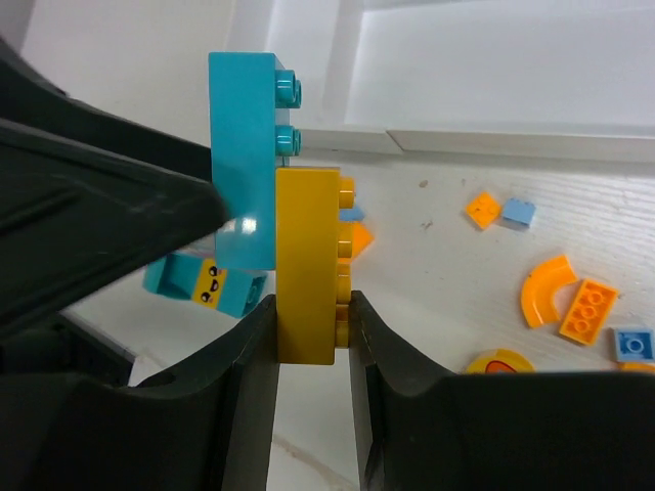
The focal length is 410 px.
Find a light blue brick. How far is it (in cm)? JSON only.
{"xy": [253, 92], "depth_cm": 11.4}
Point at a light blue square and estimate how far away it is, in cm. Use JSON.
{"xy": [519, 212], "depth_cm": 22.0}
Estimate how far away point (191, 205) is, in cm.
10.5
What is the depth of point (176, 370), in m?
0.080
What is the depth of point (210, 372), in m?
0.077
